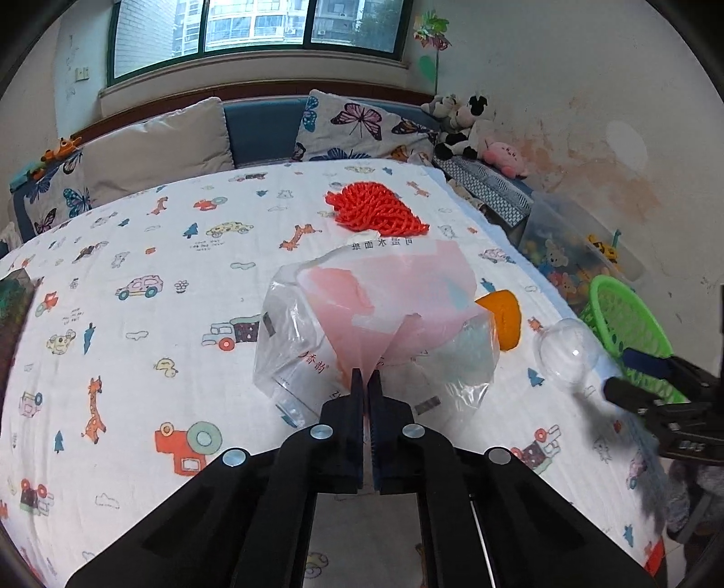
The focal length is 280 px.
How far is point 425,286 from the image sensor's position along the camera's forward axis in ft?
0.444

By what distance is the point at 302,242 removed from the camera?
0.257 m

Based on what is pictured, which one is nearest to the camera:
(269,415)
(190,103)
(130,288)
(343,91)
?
(269,415)

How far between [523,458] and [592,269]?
720 mm

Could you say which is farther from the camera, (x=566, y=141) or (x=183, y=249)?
(x=566, y=141)

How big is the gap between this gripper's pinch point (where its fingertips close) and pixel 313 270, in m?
0.060

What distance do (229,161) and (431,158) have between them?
85.9cm

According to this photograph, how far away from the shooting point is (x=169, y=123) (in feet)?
2.069

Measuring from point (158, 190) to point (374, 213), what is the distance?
345 mm

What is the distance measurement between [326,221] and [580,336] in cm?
28.3

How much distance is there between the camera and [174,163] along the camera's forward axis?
701 millimetres

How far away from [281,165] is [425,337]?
0.395 metres

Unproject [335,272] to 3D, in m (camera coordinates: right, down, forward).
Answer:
(-0.013, -0.018, 0.140)

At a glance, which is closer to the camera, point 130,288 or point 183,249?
point 130,288

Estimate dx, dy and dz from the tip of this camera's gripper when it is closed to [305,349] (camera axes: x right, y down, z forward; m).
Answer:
(-0.026, -0.015, 0.001)

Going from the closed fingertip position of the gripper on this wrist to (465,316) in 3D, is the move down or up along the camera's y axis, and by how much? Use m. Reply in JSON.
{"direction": "up", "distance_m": 0.030}

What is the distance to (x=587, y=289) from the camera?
60.3cm

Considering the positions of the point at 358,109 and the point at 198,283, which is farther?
the point at 358,109

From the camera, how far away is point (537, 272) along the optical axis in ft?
0.937

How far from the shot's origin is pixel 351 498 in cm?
12.0

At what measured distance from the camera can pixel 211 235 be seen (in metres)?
0.250

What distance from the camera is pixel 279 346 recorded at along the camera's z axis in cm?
13.8

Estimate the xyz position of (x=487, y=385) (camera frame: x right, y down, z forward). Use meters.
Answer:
(0.068, 0.042, 0.135)

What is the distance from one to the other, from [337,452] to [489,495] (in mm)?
45

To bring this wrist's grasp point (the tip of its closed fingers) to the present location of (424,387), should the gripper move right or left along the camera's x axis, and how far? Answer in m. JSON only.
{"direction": "right", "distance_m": 0.031}

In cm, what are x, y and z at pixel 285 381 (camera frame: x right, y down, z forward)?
(-3.9, 3.8, 13.6)

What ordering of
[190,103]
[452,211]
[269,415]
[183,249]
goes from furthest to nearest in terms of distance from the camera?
[190,103]
[452,211]
[183,249]
[269,415]
